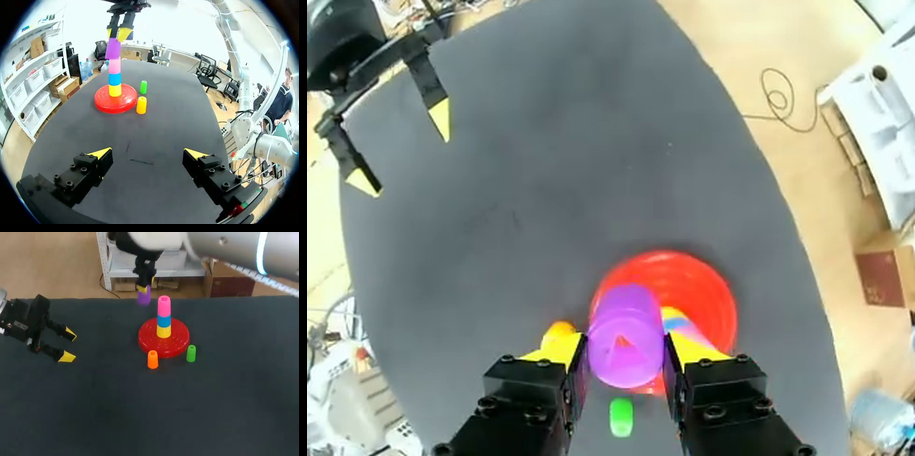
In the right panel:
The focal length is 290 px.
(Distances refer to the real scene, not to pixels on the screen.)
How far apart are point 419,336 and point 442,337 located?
0.048 m

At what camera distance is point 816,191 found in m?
1.072

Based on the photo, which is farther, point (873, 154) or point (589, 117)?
point (873, 154)

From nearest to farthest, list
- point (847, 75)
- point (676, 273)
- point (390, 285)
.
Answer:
point (676, 273)
point (390, 285)
point (847, 75)

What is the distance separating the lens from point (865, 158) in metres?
0.979

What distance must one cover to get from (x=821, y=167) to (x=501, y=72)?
1.374 meters

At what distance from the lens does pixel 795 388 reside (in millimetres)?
302

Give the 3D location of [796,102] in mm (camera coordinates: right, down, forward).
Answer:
(918, -646, 1127)

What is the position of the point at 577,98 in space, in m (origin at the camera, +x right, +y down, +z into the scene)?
(-0.047, -0.175, 0.360)

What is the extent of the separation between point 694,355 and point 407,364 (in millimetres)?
456

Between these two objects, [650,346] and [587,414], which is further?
[587,414]

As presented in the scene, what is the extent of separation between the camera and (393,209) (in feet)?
1.164

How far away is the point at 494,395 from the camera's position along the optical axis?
0.238ft

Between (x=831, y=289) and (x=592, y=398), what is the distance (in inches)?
49.44

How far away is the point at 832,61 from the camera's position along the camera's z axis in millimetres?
1155

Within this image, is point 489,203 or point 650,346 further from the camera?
point 489,203

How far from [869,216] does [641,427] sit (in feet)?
5.001

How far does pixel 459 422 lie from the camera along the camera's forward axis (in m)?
0.317

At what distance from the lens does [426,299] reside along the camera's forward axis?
338 mm

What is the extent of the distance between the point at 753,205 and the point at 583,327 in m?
0.262

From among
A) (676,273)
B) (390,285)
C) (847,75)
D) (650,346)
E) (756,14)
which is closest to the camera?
(650,346)

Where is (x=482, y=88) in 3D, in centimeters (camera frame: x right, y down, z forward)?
(-19.9, -21.0, 37.0)

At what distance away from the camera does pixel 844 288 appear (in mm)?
1014
